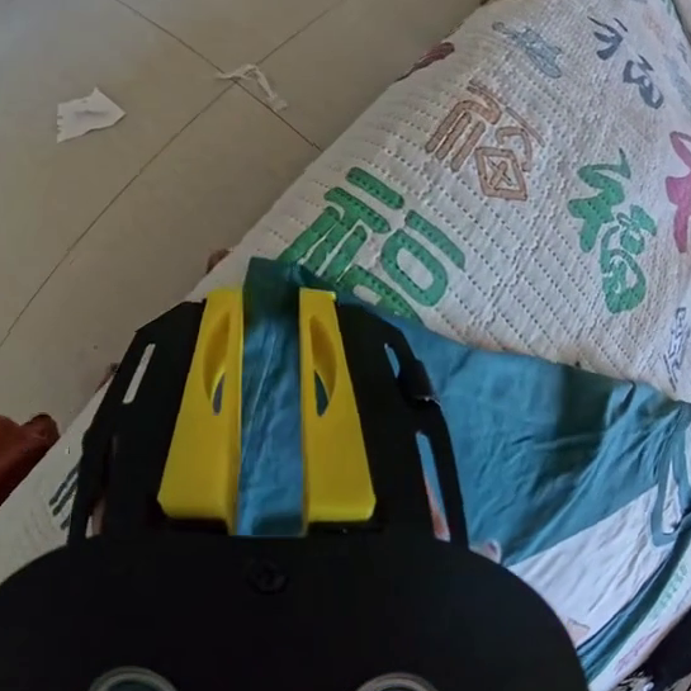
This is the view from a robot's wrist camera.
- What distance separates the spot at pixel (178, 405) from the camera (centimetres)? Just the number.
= 7.4
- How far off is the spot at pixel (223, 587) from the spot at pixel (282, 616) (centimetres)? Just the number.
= 1.0
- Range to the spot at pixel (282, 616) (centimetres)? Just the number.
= 4.4
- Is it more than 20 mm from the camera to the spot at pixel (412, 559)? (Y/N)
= Y
